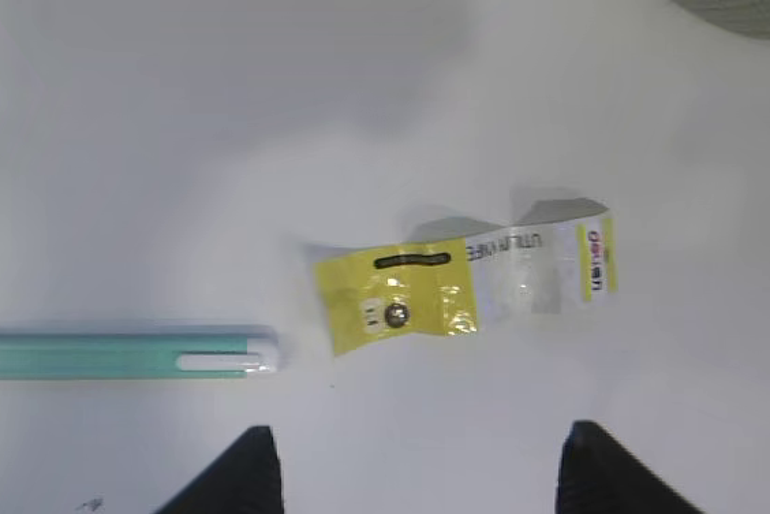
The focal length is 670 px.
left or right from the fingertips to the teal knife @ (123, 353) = left
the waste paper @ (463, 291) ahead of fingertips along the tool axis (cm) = 14.9
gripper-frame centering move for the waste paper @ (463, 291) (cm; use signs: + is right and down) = (2.1, 3.5)
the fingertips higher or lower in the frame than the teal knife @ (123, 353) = lower
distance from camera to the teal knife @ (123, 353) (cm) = 24.6
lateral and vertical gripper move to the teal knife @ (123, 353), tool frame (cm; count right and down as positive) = (-10.6, 4.6)
